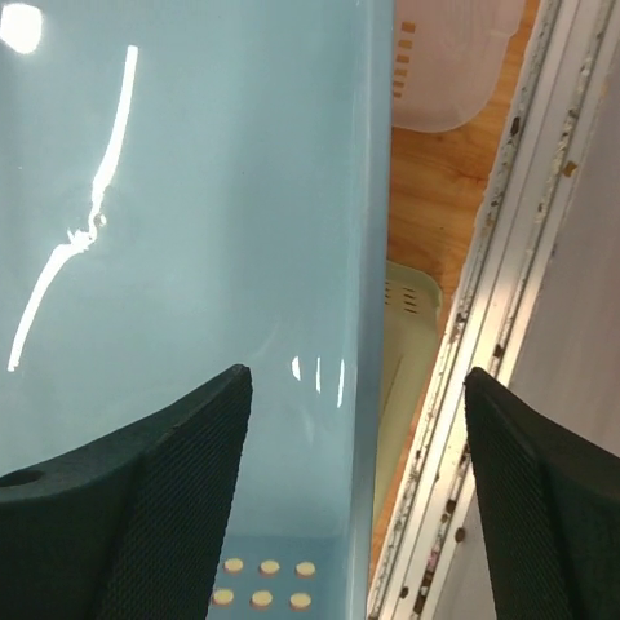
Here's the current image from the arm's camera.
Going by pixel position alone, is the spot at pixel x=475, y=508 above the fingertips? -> No.
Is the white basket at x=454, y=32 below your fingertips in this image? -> No.
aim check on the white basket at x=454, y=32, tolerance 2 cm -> No.
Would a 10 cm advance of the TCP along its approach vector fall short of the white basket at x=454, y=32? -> Yes.
